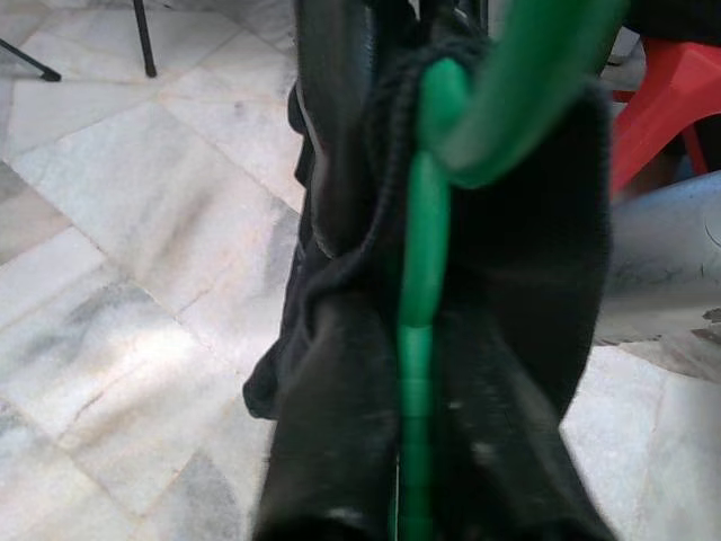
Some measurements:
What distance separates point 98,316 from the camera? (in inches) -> 32.5 inches
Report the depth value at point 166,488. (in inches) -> 28.6 inches
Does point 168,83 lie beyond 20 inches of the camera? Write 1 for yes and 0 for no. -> 1
